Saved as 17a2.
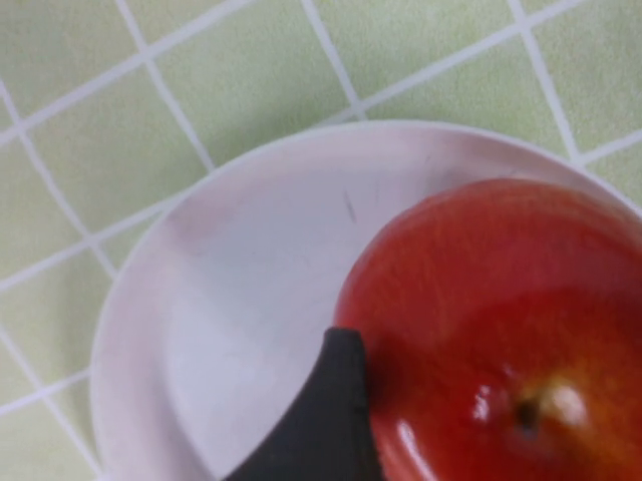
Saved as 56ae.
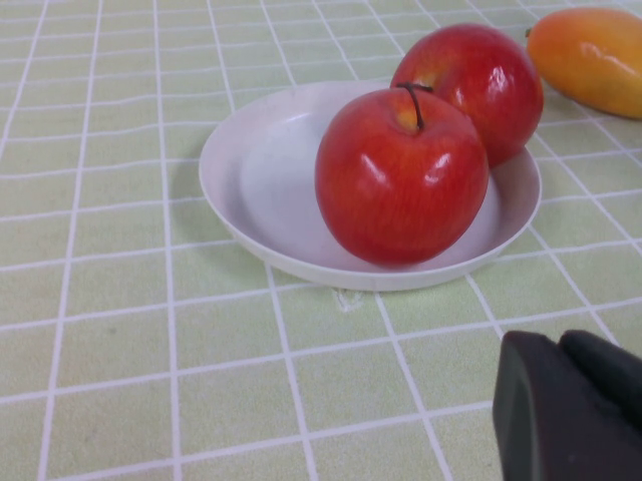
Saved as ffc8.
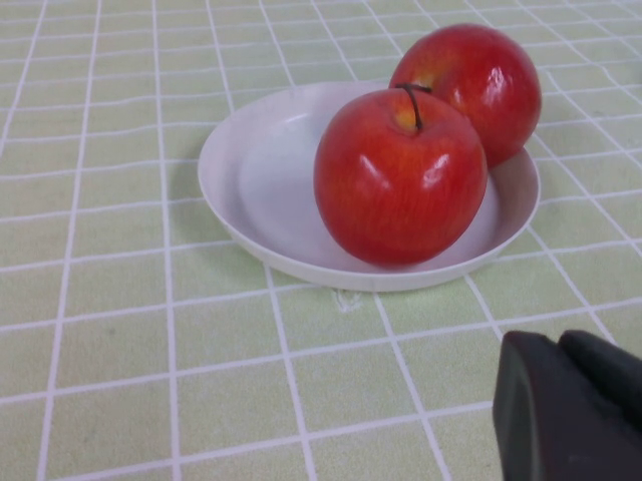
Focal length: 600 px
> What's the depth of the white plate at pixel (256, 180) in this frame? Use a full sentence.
From the viewpoint of this photo, the white plate at pixel (256, 180) is 13.9 inches away.
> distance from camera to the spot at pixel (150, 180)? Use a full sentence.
From the viewpoint of this photo, the spot at pixel (150, 180) is 14.0 inches away.
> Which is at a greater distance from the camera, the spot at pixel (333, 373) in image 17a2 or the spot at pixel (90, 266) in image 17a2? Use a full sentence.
Of the spot at pixel (333, 373) in image 17a2 and the spot at pixel (90, 266) in image 17a2, the camera is farther from the spot at pixel (90, 266) in image 17a2.
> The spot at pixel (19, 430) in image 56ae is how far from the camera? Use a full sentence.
The range from the camera to the spot at pixel (19, 430) in image 56ae is 9.3 inches.
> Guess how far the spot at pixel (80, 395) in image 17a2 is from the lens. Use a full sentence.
Along the camera's viewing axis, the spot at pixel (80, 395) in image 17a2 is 8.7 inches out.
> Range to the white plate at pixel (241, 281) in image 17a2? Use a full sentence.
In camera coordinates, the white plate at pixel (241, 281) in image 17a2 has a depth of 7.6 inches.
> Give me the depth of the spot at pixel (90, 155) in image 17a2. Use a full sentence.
The range from the camera to the spot at pixel (90, 155) in image 17a2 is 7.6 inches.
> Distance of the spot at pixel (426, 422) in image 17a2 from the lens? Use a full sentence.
The spot at pixel (426, 422) in image 17a2 lies at roughly 3.9 inches from the camera.
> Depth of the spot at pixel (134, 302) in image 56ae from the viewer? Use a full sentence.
The camera is separated from the spot at pixel (134, 302) in image 56ae by 11.3 inches.
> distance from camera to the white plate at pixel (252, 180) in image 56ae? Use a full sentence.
From the lens, the white plate at pixel (252, 180) in image 56ae is about 13.9 inches away.
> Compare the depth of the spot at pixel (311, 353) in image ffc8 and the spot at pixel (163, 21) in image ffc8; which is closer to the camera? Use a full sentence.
In the comparison between the spot at pixel (311, 353) in image ffc8 and the spot at pixel (163, 21) in image ffc8, the closer to the camera is the spot at pixel (311, 353) in image ffc8.
